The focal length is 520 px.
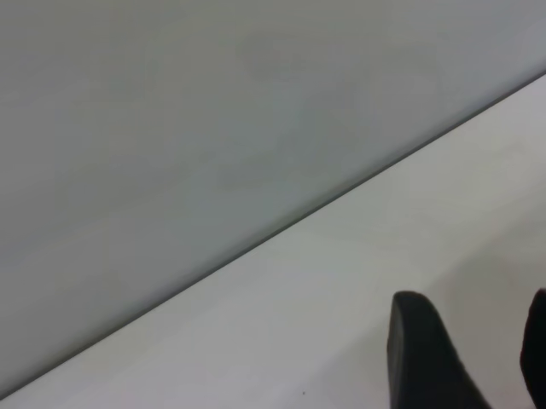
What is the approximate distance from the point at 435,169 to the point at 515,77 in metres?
0.151

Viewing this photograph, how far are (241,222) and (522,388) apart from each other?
0.844ft

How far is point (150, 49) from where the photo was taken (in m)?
0.274

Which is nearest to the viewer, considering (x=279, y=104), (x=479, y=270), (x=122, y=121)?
(x=122, y=121)

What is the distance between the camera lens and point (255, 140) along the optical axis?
0.383m

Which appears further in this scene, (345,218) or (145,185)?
(345,218)

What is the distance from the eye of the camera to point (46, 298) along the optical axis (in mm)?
378

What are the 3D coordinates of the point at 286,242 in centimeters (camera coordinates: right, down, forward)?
(0.7, 2.9, 48.0)

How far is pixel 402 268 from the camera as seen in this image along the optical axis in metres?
0.460

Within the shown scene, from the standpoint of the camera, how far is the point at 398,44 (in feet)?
1.310

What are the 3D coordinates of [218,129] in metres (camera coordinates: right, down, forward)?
(-0.040, -0.054, 0.351)

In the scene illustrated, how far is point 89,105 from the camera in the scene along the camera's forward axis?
27.7 centimetres

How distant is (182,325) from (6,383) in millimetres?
146

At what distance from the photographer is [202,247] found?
450 mm

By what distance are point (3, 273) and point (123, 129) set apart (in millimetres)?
125

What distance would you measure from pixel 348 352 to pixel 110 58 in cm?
28.1

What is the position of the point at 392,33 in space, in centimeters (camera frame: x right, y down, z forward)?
(8.2, -13.0, 38.4)

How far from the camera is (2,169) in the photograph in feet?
0.904

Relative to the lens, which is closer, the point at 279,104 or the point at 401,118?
the point at 279,104

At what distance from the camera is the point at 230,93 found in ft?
1.089

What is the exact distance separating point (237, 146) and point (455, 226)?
23.0 centimetres

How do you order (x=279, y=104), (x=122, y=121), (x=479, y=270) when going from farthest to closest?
(x=479, y=270)
(x=279, y=104)
(x=122, y=121)

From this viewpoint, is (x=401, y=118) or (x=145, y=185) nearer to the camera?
(x=145, y=185)
